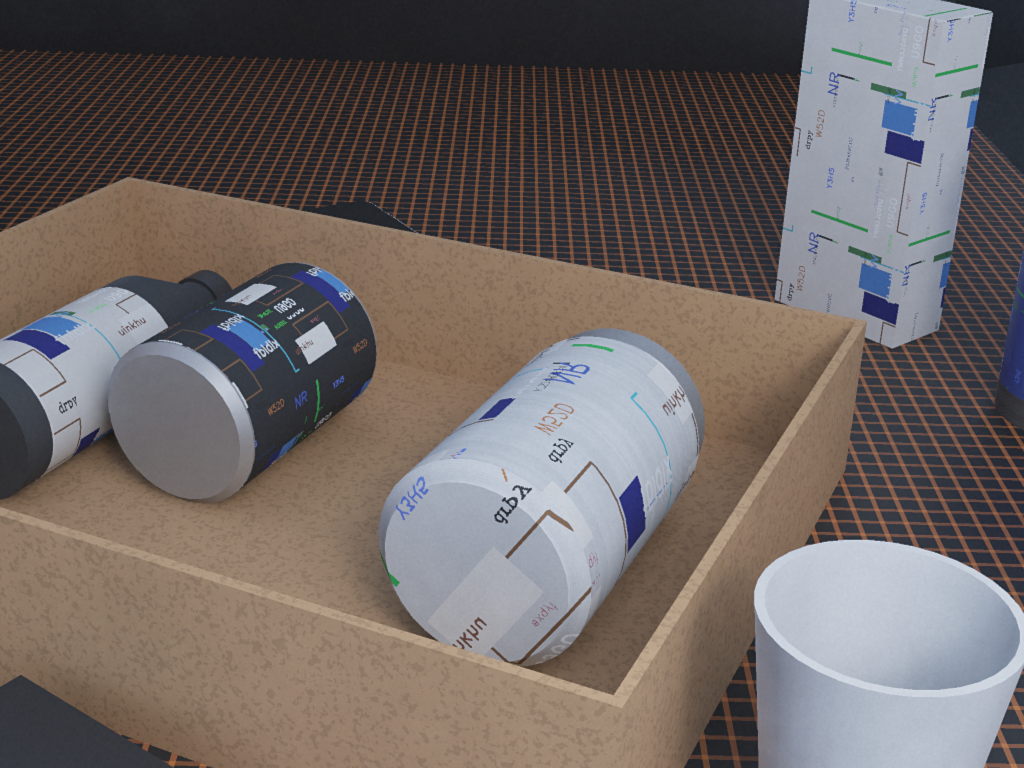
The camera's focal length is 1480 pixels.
What's the distance to the can at (x=241, y=381) from the camera position (cm)?
60.3
depth of the jar at (x=543, y=496)
Answer in cm.
49.8
Say the depth of the box at (x=880, y=160). Answer in cm.
77.9
Which would the camera see as farther away: the point at (x=318, y=16) or the bottle at (x=79, y=368)?
point at (x=318, y=16)
If I'm looking through this camera, how far away is the point at (x=713, y=477) (cm)?
66.8
I'm trying to figure out if the point at (x=192, y=63) or the point at (x=344, y=307) is closer to the camera. Which?
point at (x=344, y=307)
